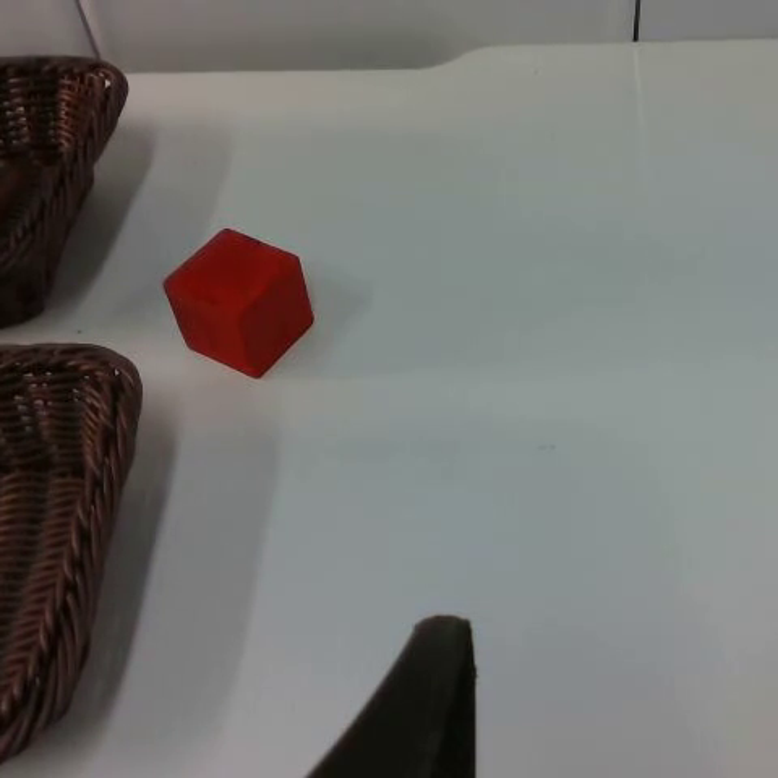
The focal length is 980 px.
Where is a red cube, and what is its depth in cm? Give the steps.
Location: (237, 302)
Endpoints: (192, 349), (289, 253)
Span in the image = sqrt((289 - 192)**2 + (349 - 253)**2) = 136 px
Actual span ~ 7.5 cm
Depth = focal length * actual span / span in the image = 980 * 7.5 / 136 = 54.0 cm
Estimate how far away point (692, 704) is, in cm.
40.2
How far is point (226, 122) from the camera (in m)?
0.675
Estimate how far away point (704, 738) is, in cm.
39.3
